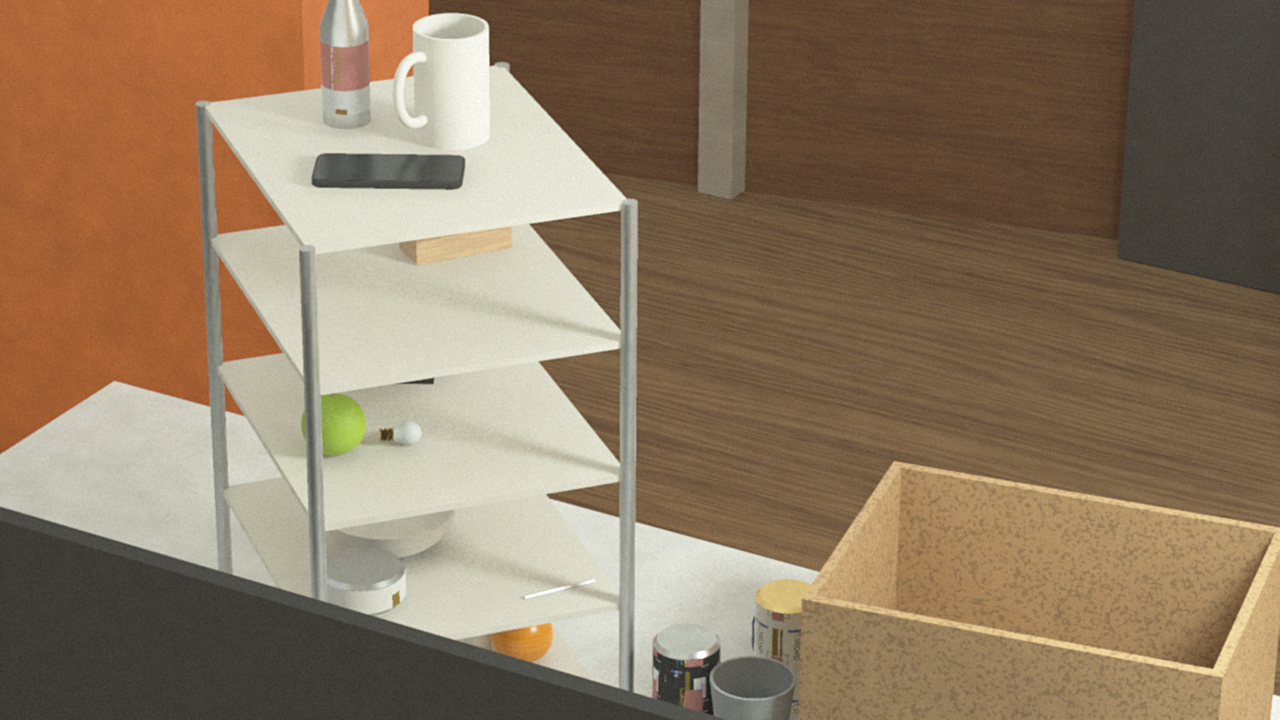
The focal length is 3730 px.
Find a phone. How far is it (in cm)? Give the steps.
Position in the image: (388, 171)
Edge pixels: (313, 170), (463, 172)
Apparent size = √((463 − 313)² + (172 − 170)²) = 150 px
Physical size ≈ 14.0 cm
Depth = focal length × physical size / apparent size = 3730 × 14.0 / 150 = 348.1 cm
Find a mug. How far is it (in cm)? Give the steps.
Position in the image: (447, 82)
Edge pixels: (440, 14), (441, 148)
Apparent size = √((441 − 440)² + (148 − 14)²) = 134 px
Physical size ≈ 13.1 cm
Depth = focal length × physical size / apparent size = 3730 × 13.1 / 134 = 364.6 cm
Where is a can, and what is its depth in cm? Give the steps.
Position in the image: (365, 579)
Edge pixels: (327, 581), (405, 581)
Apparent size = 405 − 327 = 78 px
Physical size ≈ 7.5 cm
Depth = focal length × physical size / apparent size = 3730 × 7.5 / 78 = 358.7 cm
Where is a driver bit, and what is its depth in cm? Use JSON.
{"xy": [559, 589], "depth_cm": 365.5}
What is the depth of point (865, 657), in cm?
350.4
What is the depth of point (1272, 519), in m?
5.76
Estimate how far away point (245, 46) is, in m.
4.56
